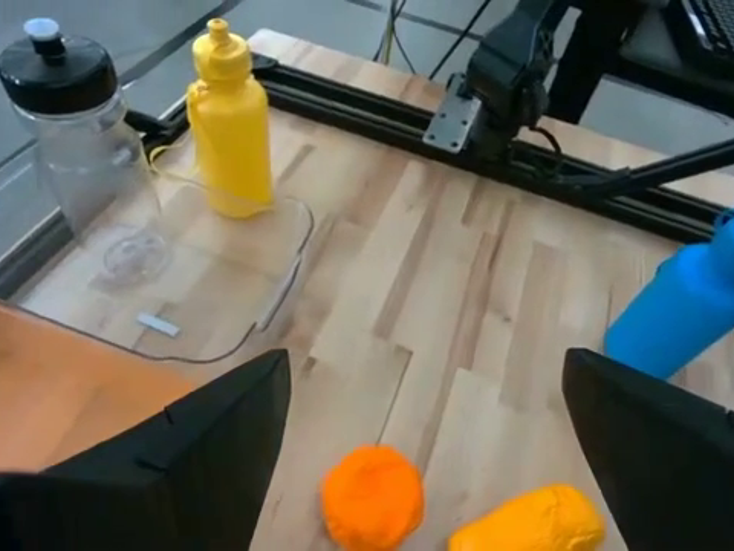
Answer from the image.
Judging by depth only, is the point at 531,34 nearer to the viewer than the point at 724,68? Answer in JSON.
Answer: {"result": true}
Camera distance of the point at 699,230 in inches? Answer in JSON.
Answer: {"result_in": 23.4}
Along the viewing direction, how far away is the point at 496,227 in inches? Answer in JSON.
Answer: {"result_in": 22.9}
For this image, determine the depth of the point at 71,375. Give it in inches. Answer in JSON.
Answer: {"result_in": 16.2}
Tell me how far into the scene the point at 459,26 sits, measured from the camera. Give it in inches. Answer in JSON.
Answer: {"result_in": 109.0}
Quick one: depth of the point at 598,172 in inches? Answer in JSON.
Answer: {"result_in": 24.8}
